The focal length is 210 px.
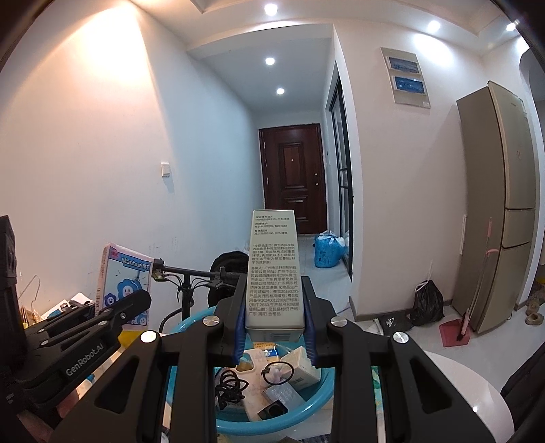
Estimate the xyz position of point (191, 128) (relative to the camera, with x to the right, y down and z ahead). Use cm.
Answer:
(-65.9, -82.1, 151.6)

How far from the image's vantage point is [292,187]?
399.7 centimetres

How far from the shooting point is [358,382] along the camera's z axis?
0.04 metres

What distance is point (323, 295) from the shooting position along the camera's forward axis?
1.97 meters

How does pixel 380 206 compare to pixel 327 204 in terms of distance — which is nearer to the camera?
pixel 380 206

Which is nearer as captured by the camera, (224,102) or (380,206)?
(380,206)

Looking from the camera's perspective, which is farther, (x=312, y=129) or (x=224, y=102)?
(x=312, y=129)

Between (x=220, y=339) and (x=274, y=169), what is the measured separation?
4073mm

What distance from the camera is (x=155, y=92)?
3.311ft

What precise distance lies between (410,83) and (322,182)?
9.435 feet

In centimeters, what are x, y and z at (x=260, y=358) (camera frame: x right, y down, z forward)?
(-2.0, 24.2, 33.5)

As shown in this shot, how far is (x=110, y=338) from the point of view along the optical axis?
0.08 metres

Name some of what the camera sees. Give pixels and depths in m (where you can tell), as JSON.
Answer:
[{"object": "blue basin", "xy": [320, 399], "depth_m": 0.209}, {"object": "pale green box", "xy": [275, 269], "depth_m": 0.105}, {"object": "blue-faced pack", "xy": [124, 283], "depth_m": 0.142}, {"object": "fridge", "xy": [501, 204]}]

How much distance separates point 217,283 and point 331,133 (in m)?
2.85

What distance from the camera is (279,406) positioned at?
0.760 feet

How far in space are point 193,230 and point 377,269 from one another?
1424mm

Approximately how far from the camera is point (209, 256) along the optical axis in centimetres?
181.2

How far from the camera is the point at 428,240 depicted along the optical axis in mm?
1244
